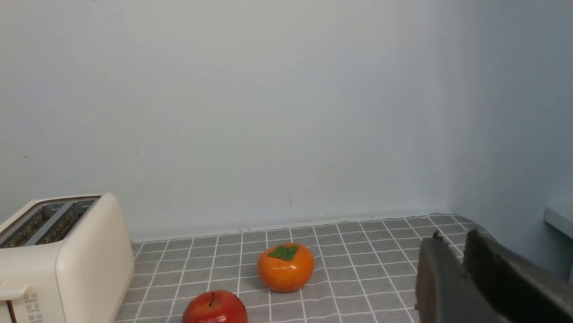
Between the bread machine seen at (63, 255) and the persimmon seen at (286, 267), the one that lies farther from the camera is the persimmon.
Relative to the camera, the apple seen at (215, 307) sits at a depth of 0.492 meters.
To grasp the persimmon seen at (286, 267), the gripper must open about 0.085 meters.
